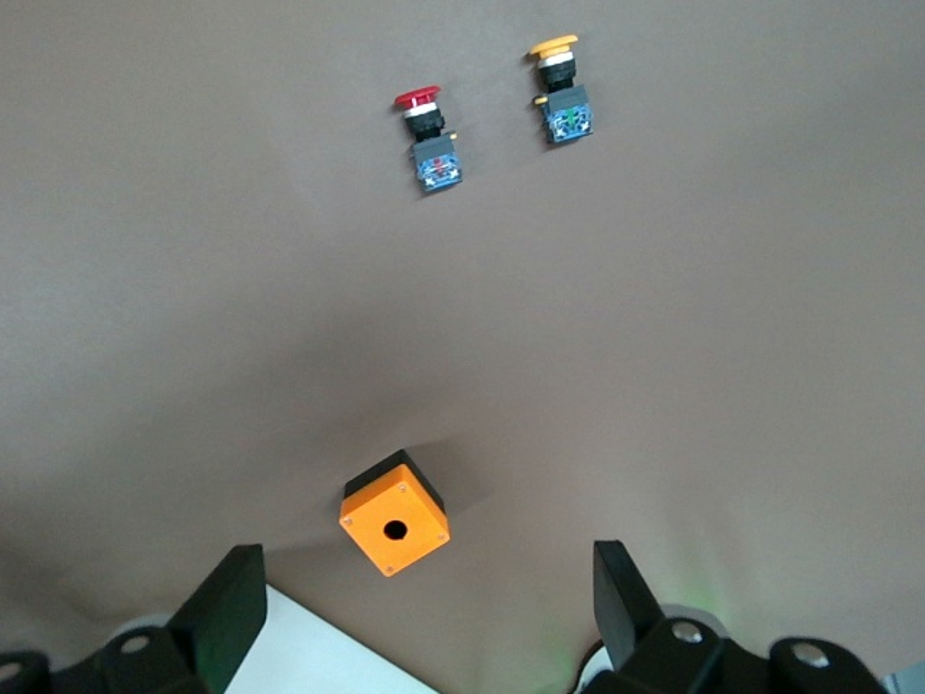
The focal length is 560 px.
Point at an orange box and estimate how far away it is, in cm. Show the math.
Position in the image: (393, 513)
Opposite edges: (366, 472), (420, 558)
Size in the image = √((420 − 366)² + (558 − 472)²) = 102 px
Actual size ≈ 9.5 cm
Distance = focal length × actual size ÷ size in the image = 560 × 9.5 ÷ 102 = 52.2 cm
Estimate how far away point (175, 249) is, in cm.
47.1
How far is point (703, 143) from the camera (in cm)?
49.7
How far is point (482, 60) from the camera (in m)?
0.455
